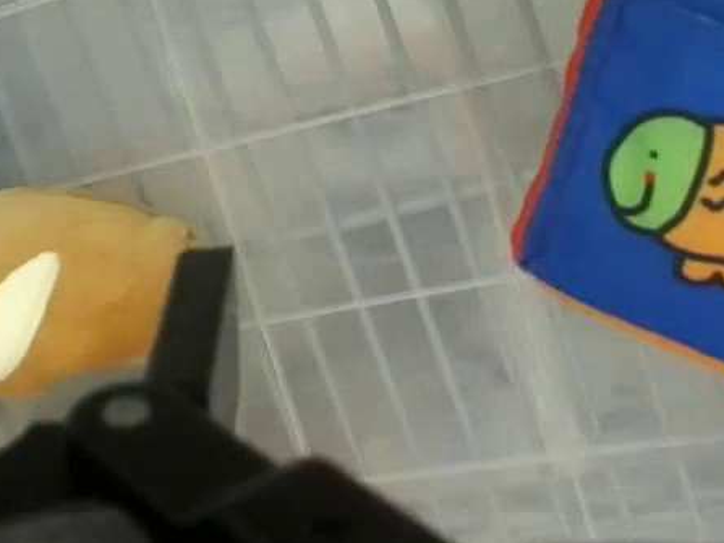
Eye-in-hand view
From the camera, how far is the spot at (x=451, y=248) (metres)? 0.363 m
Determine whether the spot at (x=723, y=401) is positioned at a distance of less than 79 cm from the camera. yes
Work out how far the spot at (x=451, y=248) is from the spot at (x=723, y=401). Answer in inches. 3.6 in
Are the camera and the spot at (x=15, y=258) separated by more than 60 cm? no
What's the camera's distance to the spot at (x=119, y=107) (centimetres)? 38.5 cm
